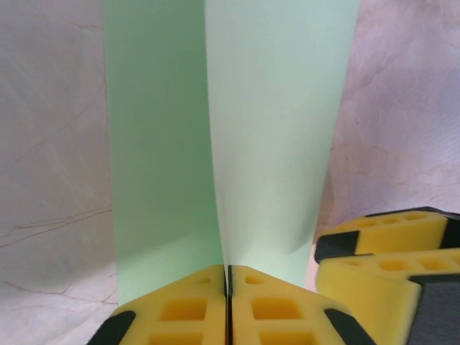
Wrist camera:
Measure how far the plane located at [277, 122] is from the gripper's fingertips. Tell me briefly.
=> Around 6.6 centimetres to the plane located at [277, 122].
